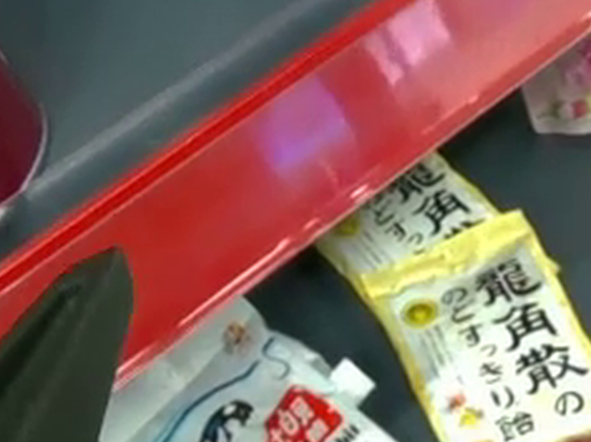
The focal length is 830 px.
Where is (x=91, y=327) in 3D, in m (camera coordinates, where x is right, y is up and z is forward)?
(-0.027, -0.015, 0.114)

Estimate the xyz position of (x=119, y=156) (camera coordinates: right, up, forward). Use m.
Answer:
(-0.039, 0.014, 0.196)

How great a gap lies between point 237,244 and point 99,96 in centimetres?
4.7

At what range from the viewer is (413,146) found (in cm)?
22.0

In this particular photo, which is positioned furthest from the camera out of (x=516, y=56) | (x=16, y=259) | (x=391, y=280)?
(x=391, y=280)

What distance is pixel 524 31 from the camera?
0.738 feet

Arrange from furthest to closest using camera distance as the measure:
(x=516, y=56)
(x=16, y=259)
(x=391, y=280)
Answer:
1. (x=391, y=280)
2. (x=516, y=56)
3. (x=16, y=259)

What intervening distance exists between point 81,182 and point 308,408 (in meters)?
0.392

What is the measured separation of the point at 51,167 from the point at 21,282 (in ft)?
0.087

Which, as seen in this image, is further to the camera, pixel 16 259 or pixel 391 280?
pixel 391 280

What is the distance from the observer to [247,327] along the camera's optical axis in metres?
0.601

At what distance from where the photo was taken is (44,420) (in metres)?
0.097

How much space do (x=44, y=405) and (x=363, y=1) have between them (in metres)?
0.141

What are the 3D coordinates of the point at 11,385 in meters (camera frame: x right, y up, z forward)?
(-0.033, -0.020, 0.100)

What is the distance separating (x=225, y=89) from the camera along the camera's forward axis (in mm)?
201

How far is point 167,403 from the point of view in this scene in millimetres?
579

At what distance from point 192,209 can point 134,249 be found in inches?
0.64

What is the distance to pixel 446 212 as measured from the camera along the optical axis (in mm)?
650

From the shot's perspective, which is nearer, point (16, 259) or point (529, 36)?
point (16, 259)

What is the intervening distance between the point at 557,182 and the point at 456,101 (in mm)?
473

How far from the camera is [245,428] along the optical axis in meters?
0.559

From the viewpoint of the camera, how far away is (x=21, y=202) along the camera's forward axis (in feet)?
0.630
